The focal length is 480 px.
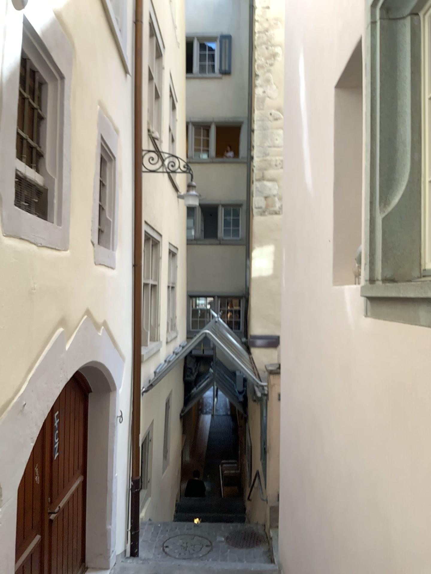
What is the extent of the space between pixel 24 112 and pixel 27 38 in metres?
0.39

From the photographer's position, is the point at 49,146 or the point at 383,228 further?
the point at 49,146

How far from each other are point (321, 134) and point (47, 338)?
2.11 meters

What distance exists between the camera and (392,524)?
1.78 metres

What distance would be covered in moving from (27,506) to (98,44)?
3.50 meters

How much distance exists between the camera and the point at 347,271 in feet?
8.71

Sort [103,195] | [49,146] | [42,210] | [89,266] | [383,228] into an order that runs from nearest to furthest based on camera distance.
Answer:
[383,228]
[42,210]
[49,146]
[89,266]
[103,195]

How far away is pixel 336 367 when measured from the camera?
8.95 feet

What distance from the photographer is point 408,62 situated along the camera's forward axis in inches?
83.7

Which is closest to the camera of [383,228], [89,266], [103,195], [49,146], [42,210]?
[383,228]

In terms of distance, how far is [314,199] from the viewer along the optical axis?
3262mm

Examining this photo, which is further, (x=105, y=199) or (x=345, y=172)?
(x=105, y=199)

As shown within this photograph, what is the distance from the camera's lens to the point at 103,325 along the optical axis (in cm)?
409

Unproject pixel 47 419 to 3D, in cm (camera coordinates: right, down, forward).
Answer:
(-120, 95, 342)

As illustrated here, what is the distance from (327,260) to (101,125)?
2203 mm

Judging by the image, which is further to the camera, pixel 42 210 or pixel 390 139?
pixel 42 210

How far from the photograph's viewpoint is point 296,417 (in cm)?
407

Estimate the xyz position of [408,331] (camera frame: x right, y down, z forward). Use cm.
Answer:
(66, 16, 166)

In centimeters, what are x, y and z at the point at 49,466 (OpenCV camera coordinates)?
(-126, 136, 363)

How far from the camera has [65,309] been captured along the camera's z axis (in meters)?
3.08

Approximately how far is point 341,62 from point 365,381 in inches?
68.8

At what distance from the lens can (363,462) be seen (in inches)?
85.0

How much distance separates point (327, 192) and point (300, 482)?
2288 millimetres
